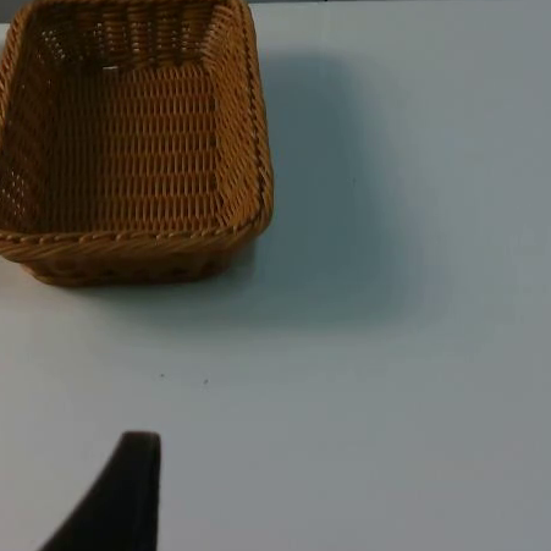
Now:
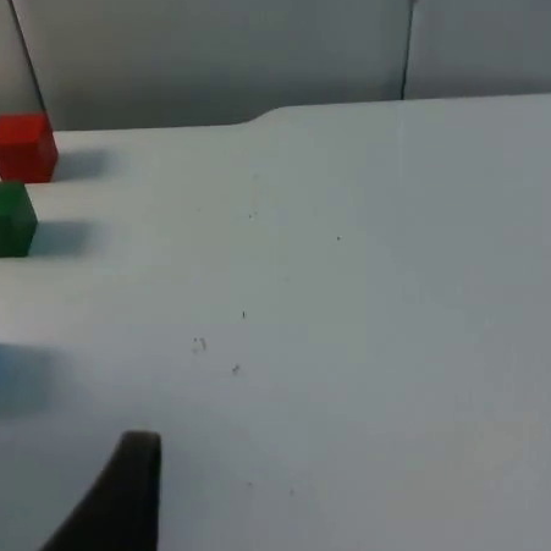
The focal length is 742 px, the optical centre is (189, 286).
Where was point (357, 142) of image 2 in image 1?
[273, 39]
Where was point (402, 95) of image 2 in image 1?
out of view
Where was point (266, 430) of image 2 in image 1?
[178, 319]
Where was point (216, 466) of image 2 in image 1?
[125, 355]
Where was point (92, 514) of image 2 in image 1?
on the gripper
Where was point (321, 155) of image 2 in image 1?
hidden
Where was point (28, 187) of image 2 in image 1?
out of view
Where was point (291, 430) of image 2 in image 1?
[203, 319]
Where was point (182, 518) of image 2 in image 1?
[89, 407]
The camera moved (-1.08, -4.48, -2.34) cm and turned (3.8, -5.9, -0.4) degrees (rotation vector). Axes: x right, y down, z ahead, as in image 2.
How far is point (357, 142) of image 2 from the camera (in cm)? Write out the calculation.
Same point in image 1: (273, 39)
Lens distortion: small
Corrected for the turn = (273, 39) rotated by (-3.8, 5.9, 0.4) degrees = (351, 90)
Parallax in y = 90 − 142 = -52 px
Pixels from centre = 90 − 286 = -196 px
Depth = (focal length × move down − pixels from centre × move ahead) / parallax = (742 × (-4.48) − (-196) × (-2.34)) / (-52) = (-3324.16 − 458.64) / (-52) = -3782.8 / (-52) = 72.7 cm
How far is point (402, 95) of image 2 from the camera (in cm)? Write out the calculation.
Same point in image 1: out of view, so can't triangulate
Estimated depth ≈ 82.5 cm
